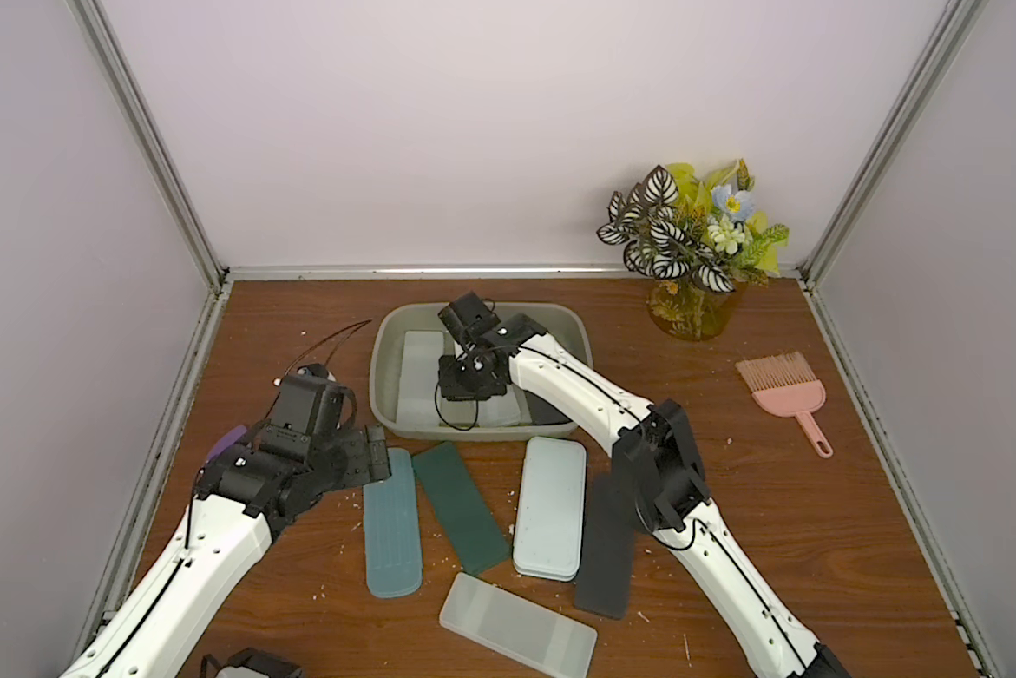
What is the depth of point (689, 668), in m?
0.794
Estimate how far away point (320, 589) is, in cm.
85.8
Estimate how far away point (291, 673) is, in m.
0.670
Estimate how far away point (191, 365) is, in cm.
116.8
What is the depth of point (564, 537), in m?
0.872
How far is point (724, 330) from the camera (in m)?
1.144
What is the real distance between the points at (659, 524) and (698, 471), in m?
0.075
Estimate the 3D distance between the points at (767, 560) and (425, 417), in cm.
53.9
